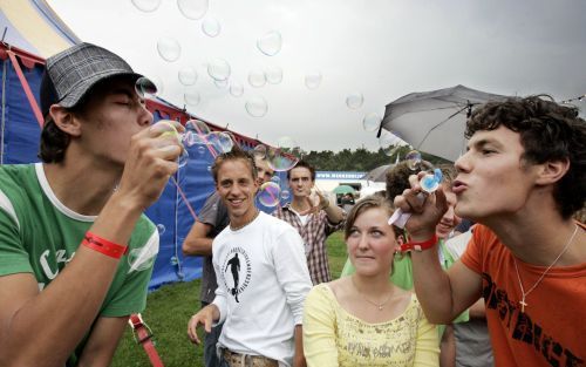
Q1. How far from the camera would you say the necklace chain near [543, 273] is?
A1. I'd say 1.044 m.

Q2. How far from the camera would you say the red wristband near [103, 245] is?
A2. I'd say 0.823 m.

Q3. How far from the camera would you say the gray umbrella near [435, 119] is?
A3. I'd say 2.671 m.

